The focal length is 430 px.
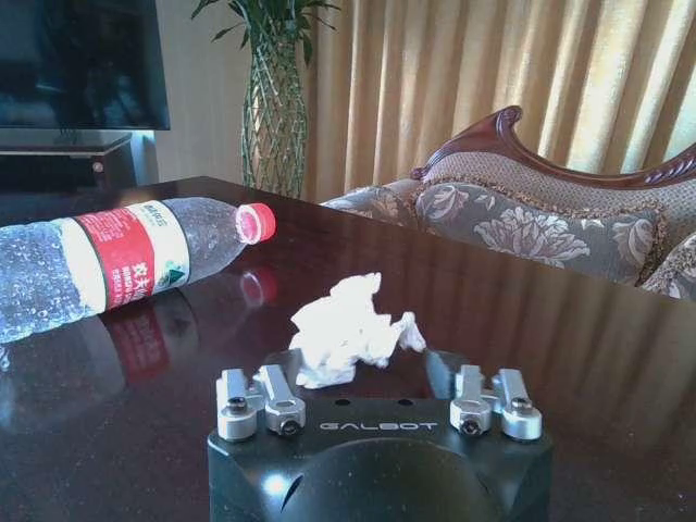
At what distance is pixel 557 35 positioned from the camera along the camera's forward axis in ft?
5.785

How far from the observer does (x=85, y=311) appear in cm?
25.2

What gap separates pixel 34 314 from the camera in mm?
230

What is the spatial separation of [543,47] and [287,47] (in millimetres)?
1091

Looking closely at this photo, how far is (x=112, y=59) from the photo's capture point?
1.929 metres

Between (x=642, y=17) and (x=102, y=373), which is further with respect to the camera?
(x=642, y=17)

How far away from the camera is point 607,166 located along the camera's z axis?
5.824 feet

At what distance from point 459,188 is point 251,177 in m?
1.063

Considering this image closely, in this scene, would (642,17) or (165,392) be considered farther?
(642,17)

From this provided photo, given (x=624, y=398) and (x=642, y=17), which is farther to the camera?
(x=642, y=17)

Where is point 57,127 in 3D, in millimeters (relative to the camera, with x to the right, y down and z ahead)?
(-1325, -631, 1956)

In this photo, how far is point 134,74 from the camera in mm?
1984

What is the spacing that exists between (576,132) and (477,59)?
56.4 cm

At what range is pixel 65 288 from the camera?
0.238 m

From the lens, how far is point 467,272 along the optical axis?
13.87 inches

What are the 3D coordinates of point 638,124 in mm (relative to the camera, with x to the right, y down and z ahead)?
(1172, -552, 1671)

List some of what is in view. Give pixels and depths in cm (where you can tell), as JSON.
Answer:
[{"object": "paper wad", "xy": [345, 330]}, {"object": "bottle", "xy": [120, 255], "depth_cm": 25.5}, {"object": "table", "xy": [543, 327], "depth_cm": 27.6}]

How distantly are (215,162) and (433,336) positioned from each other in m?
2.686
